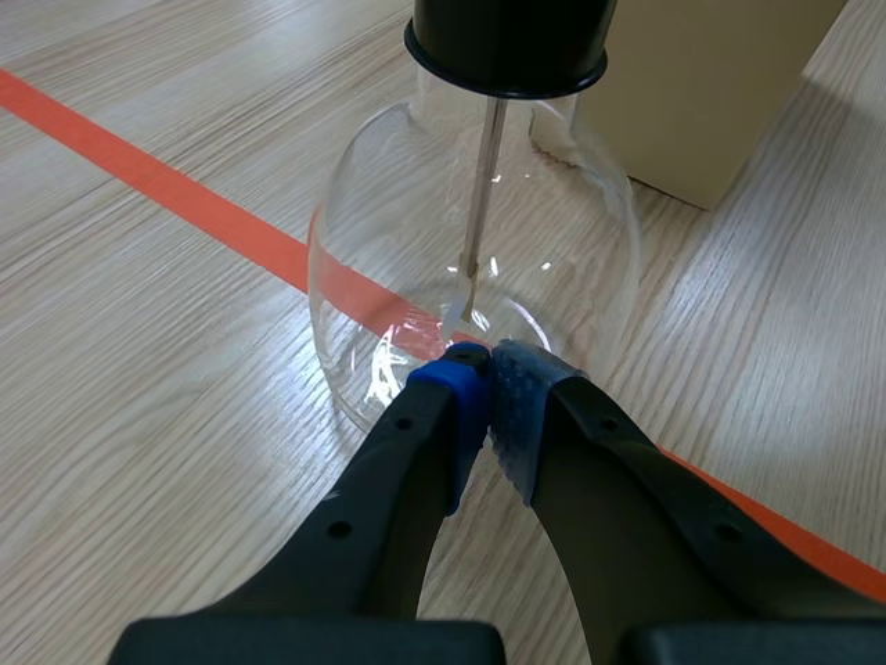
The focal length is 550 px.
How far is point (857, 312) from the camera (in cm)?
22.8
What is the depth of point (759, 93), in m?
0.21
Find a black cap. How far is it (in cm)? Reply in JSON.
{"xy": [518, 49], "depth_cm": 9.0}
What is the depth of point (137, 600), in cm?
15.0
